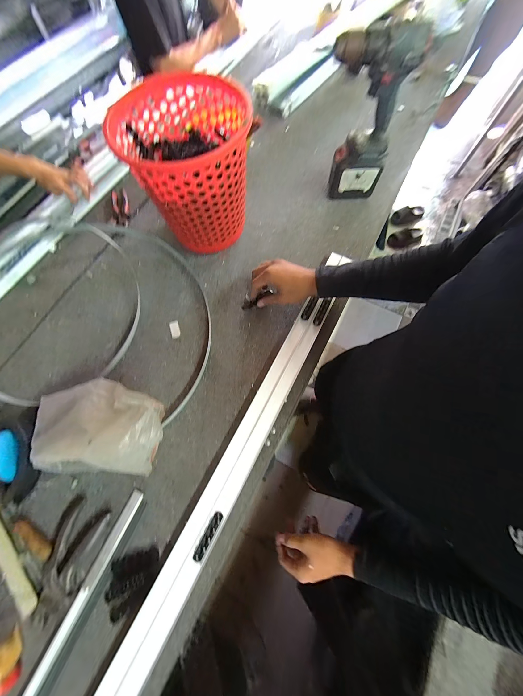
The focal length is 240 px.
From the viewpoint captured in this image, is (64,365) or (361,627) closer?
(64,365)

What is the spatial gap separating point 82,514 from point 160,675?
28.0 centimetres

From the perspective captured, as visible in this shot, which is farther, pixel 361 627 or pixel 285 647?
pixel 285 647

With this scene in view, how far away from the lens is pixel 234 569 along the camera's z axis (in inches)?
62.56

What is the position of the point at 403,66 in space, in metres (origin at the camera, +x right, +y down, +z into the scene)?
(0.260, -0.519, 0.442)

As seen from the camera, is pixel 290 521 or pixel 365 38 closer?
pixel 365 38

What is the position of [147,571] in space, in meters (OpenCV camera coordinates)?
(-0.201, 0.396, 0.424)

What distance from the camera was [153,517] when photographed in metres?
0.45

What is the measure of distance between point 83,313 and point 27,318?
147mm

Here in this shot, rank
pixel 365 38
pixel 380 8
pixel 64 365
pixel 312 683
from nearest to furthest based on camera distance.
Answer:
pixel 365 38 < pixel 64 365 < pixel 380 8 < pixel 312 683

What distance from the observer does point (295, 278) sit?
47.7cm

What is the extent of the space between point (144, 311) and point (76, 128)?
1.76 m

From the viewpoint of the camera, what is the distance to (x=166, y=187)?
0.43 m

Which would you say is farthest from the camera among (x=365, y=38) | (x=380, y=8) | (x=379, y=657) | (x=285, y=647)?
(x=285, y=647)

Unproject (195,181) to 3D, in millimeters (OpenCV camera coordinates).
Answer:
(-115, -291, 418)

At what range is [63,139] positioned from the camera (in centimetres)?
130.2

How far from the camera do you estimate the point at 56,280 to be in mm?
636

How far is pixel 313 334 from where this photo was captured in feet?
1.78

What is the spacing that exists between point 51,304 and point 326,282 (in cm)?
67.1

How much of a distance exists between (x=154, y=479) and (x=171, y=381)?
19.5cm

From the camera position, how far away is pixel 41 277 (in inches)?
25.48

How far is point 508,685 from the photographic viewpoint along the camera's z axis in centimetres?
44.1

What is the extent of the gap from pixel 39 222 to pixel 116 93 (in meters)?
2.06
